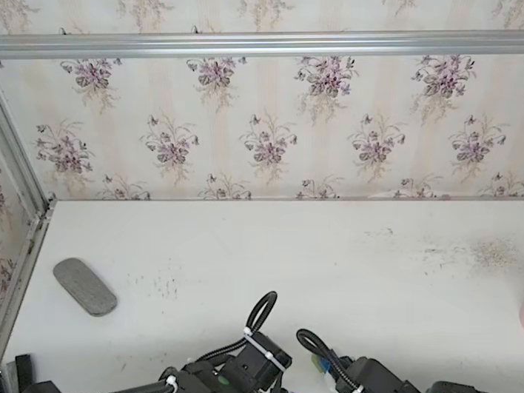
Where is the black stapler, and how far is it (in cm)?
(14, 378), 91.4 cm
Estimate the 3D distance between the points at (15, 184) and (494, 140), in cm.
103.0
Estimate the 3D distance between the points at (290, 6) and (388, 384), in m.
0.671
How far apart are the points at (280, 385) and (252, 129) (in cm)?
59.5
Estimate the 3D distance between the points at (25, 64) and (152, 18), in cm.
25.9
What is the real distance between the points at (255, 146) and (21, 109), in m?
0.470
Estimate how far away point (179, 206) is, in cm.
123.6
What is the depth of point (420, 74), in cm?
104.7
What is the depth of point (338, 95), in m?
1.077
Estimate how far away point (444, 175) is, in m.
1.230
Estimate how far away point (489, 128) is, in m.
1.136
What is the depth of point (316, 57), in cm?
102.0
